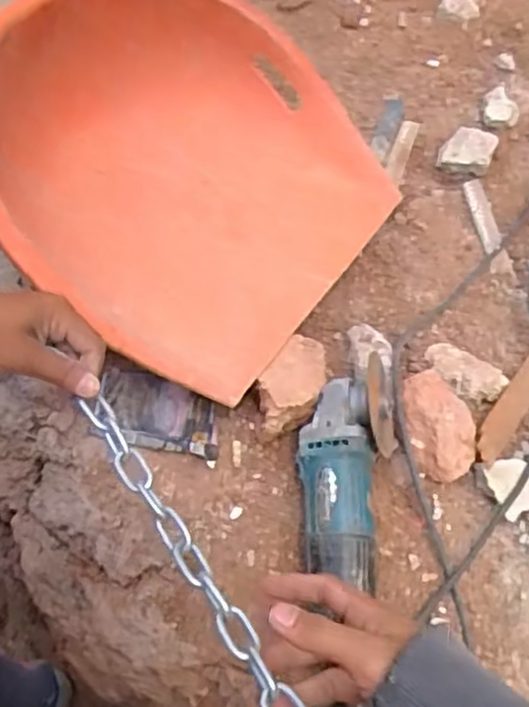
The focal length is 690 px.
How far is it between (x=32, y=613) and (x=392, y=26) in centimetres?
113.9

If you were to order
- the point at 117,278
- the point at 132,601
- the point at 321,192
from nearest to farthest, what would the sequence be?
the point at 132,601
the point at 117,278
the point at 321,192

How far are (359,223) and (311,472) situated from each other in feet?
1.032

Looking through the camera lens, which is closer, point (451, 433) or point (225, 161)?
point (451, 433)

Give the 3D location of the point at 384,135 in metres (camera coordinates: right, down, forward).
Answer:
(0.159, -0.291, 0.918)

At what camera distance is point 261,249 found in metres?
0.779

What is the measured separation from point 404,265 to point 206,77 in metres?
0.334

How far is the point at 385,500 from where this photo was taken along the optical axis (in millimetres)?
694

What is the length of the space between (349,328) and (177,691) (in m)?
0.405

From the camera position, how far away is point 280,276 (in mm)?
752

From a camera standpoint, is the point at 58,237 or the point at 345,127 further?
the point at 345,127

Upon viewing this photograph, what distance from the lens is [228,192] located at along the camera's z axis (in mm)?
832

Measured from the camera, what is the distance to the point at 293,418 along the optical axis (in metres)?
0.672

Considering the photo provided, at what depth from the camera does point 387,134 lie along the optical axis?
0.919 m

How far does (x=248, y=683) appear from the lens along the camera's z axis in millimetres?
606

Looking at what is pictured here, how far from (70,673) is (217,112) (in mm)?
976

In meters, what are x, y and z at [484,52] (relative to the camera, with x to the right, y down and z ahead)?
(0.317, -0.432, 0.991)

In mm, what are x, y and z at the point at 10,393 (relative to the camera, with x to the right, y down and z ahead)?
(-252, 40, 682)

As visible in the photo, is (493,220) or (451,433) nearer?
(451,433)

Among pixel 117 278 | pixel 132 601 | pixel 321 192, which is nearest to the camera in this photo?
pixel 132 601

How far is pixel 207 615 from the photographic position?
2.057 ft

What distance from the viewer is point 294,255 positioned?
77.6cm

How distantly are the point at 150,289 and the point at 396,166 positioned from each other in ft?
1.212
